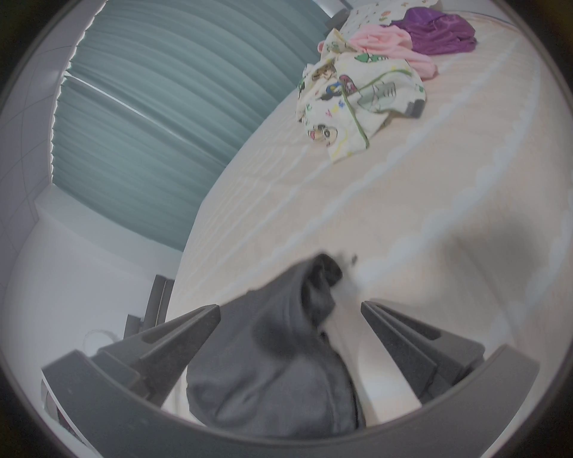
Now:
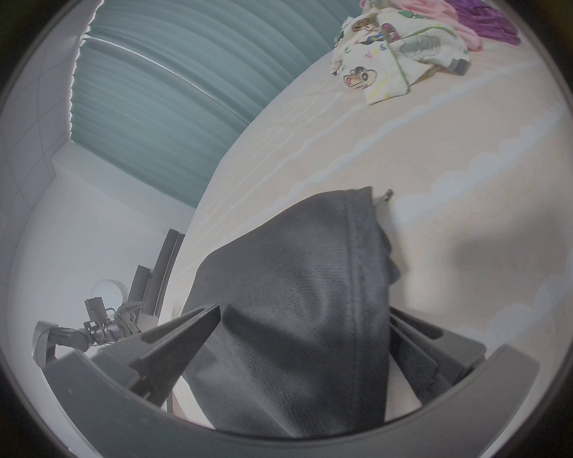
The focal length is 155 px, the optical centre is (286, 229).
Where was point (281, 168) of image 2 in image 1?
[262, 226]
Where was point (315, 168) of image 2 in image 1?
[292, 230]
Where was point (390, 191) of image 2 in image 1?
[355, 256]
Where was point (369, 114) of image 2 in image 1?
[333, 173]
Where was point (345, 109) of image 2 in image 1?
[312, 166]
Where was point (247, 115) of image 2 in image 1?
[223, 158]
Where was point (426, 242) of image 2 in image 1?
[385, 297]
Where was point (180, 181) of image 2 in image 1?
[162, 226]
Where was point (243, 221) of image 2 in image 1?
[235, 277]
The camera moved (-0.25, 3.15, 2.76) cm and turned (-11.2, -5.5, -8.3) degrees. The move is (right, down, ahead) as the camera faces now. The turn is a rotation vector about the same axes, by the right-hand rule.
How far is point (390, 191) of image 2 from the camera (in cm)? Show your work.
In image 1: (355, 256)
Lens distortion: too large to triangulate
Depth ~ 8.7 cm
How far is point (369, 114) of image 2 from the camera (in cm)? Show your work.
In image 1: (333, 173)
Lens distortion: too large to triangulate
Depth ~ 12.8 cm
